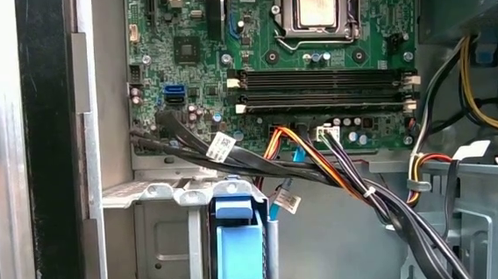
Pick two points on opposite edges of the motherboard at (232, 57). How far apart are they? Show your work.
Real size ~ 24.4 cm
Edge pixels: (128, 57), (415, 57)
Size in pixels = 415 - 128 = 287 px
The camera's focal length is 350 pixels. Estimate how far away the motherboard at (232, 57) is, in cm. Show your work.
Distance from the camera = focal length * real size / size in pixels = 350 * 24.4 / 287 = 29.8 cm
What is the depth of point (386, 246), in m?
0.330
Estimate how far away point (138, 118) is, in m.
0.287
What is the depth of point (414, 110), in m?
0.302
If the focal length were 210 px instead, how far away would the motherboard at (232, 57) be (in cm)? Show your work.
Distance from the camera = focal length * real size / size in pixels = 210 * 24.4 / 287 = 17.9 cm
